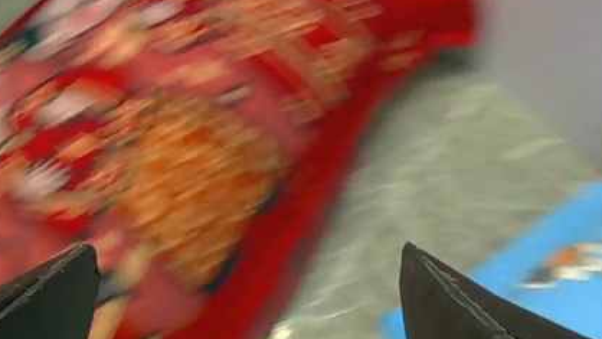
Sideways distance, fingertips to the pillow @ [87, 134]? Answer: 12.5 cm left
How far in front of the end effector tip, along its axis, is the pillow @ [87, 134]? Answer: 20.7 cm
